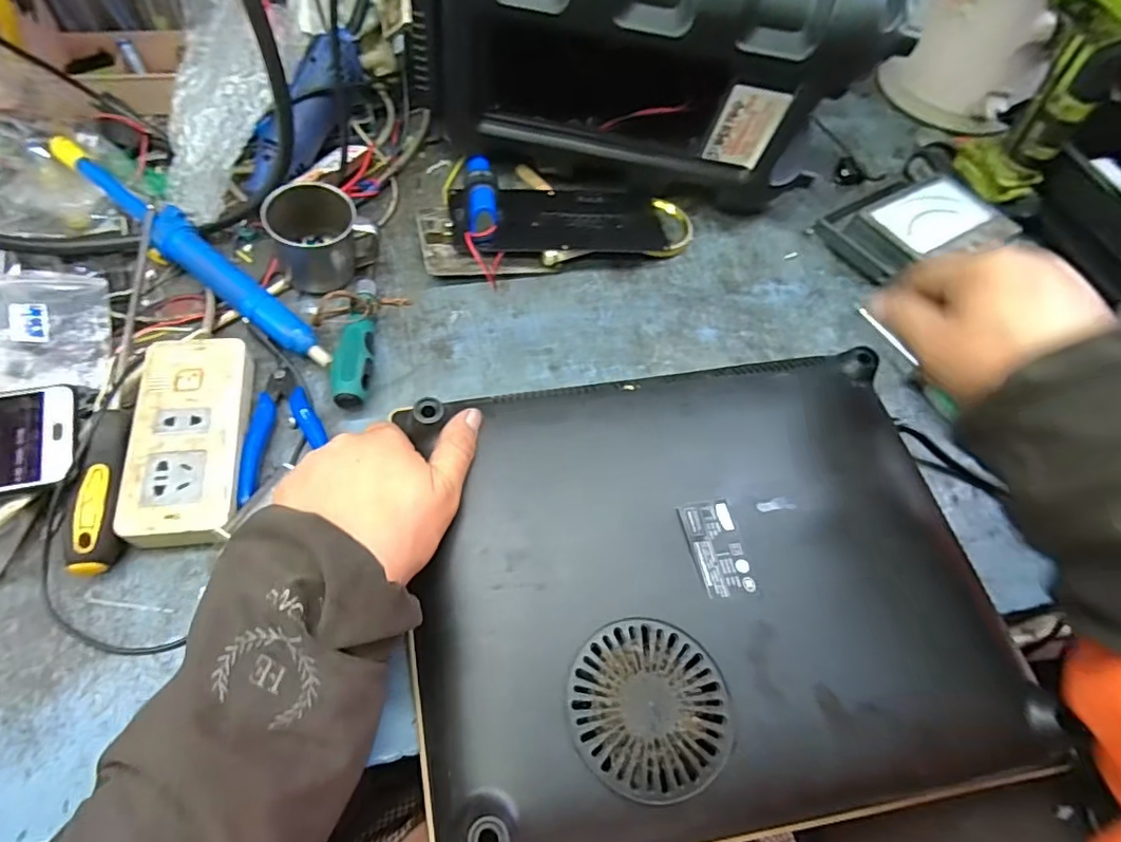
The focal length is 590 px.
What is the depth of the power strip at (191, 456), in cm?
41.5
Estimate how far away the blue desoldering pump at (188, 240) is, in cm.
49.6
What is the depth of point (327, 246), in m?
0.461
